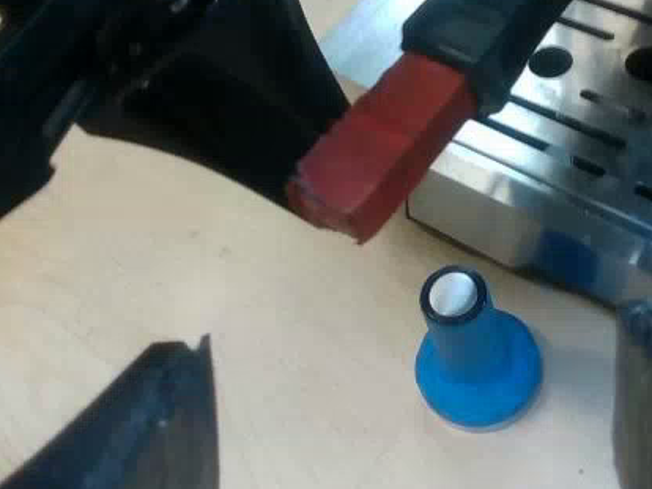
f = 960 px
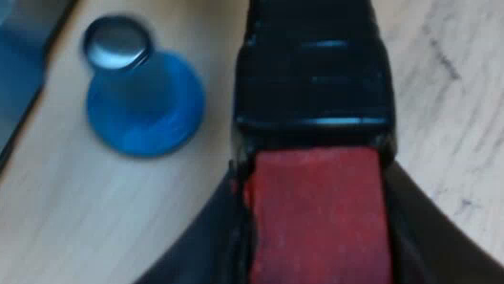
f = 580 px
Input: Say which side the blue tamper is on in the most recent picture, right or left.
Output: left
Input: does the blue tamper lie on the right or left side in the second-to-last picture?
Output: right
